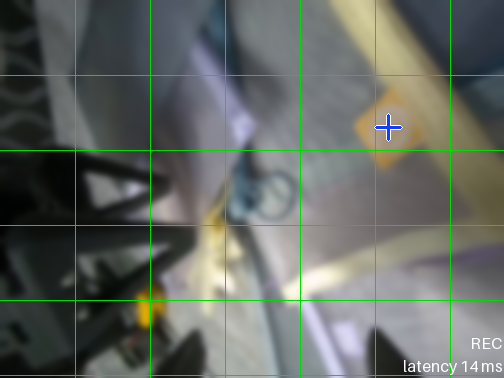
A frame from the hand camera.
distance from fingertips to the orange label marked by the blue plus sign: 0.096 m
